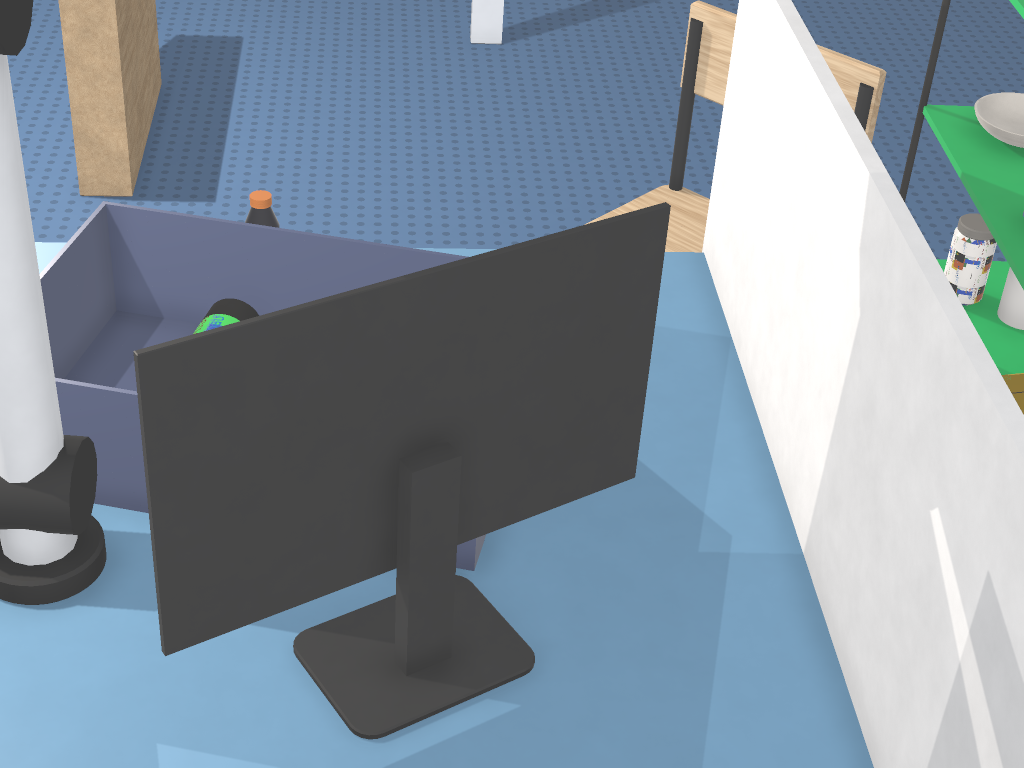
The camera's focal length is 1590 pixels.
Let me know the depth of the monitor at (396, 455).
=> 5 feet.
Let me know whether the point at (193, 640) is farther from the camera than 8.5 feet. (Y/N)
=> N.
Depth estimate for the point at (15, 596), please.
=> 6 feet.
